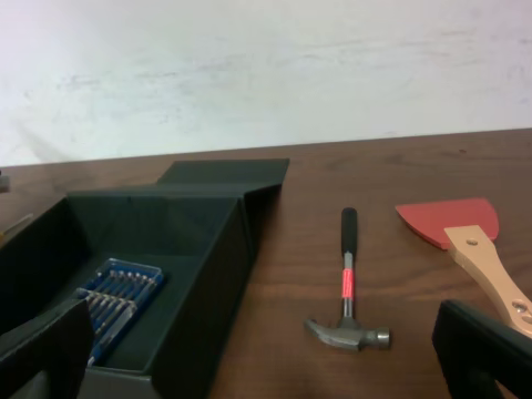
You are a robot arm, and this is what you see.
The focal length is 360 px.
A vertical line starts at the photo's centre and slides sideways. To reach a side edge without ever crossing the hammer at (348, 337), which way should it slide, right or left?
left
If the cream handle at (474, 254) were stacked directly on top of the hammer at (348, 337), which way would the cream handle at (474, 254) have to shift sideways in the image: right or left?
left
